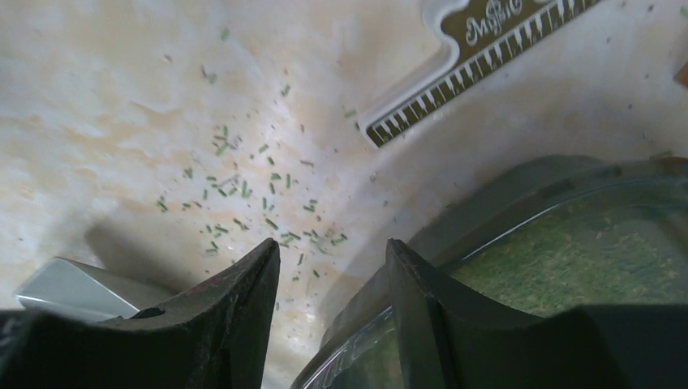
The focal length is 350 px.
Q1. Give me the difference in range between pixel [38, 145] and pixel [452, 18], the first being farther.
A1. ~0.051 meters.

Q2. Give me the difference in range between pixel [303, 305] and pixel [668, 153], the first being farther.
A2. ~0.060 meters.

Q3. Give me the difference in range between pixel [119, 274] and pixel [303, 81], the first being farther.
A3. ~0.065 meters.

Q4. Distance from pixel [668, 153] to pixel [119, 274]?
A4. ~0.343 meters.

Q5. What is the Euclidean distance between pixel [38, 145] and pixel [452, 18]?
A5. ~0.231 meters.

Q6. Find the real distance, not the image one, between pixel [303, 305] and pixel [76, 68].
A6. ~0.191 meters.

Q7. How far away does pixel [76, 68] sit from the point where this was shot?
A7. ~0.177 meters.

